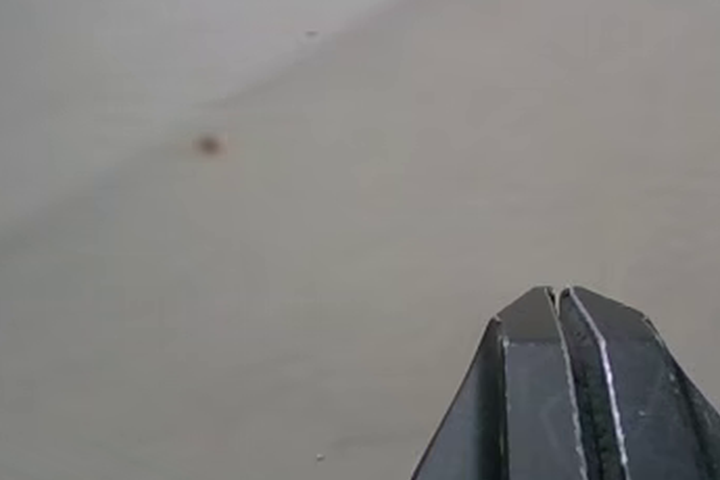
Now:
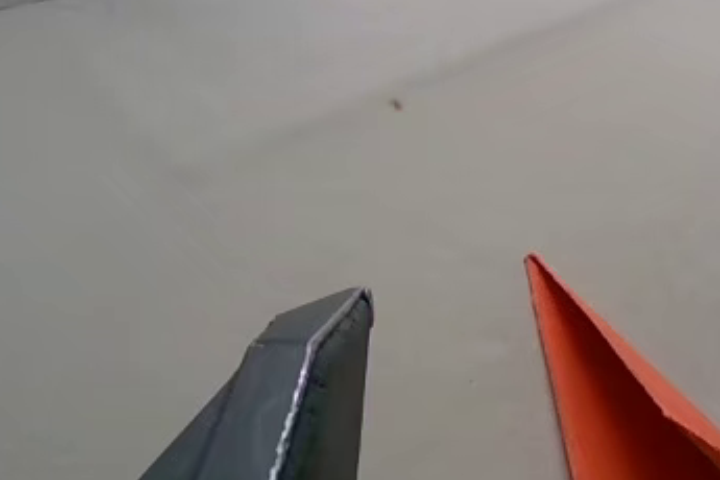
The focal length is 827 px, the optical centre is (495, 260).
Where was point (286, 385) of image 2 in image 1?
on the gripper
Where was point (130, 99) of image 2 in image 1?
out of view
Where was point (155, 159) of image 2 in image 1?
out of view
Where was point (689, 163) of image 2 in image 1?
out of view
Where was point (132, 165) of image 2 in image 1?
out of view
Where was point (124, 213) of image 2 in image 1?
out of view
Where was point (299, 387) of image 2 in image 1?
on the gripper
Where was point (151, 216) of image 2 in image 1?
out of view
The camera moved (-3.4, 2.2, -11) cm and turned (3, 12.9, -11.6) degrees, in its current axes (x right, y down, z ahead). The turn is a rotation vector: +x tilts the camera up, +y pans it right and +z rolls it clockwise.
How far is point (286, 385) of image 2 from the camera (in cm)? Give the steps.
Same point in image 1: it moves with the camera, so can't triangulate
Estimated depth ≈ 7.1 cm
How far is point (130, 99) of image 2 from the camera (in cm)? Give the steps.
Same point in image 1: out of view, so can't triangulate
Estimated depth ≈ 16.8 cm
